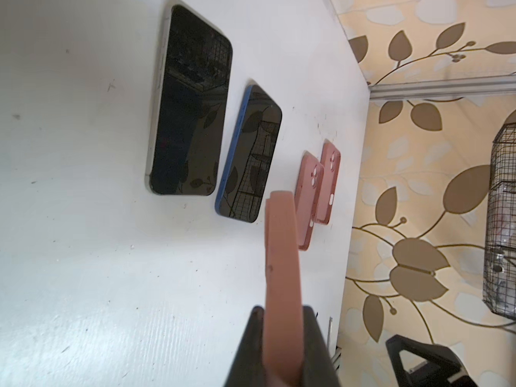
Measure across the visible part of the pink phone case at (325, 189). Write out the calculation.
Physical size ≈ 15.5 cm
Edges: (320, 223), (333, 144)
Size in pixels = sqrt((333 - 320)^2 + (223 - 144)^2) = 80 px
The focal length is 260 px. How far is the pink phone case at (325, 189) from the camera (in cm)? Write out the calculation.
Depth = focal length * physical size / size in pixels = 260 * 15.5 / 80 = 50.4 cm
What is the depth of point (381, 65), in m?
0.707
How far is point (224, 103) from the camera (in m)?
0.263
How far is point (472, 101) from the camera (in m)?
0.708
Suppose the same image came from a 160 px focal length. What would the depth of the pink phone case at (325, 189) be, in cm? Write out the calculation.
Depth = focal length * physical size / size in pixels = 160 * 15.5 / 80 = 31.0 cm
